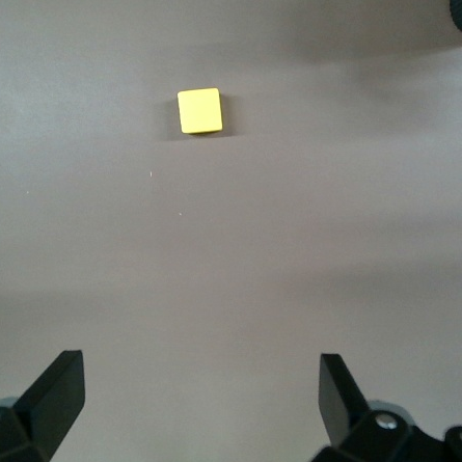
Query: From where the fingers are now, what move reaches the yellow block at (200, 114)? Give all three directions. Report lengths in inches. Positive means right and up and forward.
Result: [-0.9, +5.8, +13.6]
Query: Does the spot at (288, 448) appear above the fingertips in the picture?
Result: no
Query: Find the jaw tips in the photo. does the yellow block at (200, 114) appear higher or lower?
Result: higher
